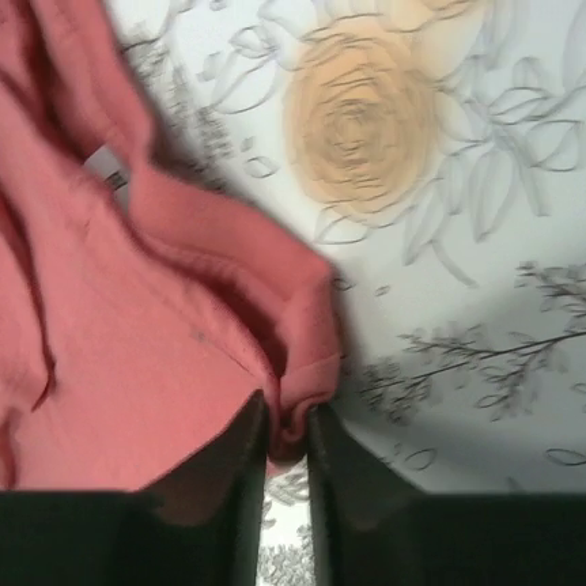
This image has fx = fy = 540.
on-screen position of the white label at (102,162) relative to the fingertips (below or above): above
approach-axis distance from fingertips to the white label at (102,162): 6.9 cm
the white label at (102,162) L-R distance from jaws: left by 5.9 cm
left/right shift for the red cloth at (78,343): left by 8.8 cm
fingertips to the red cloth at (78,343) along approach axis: 5.8 cm
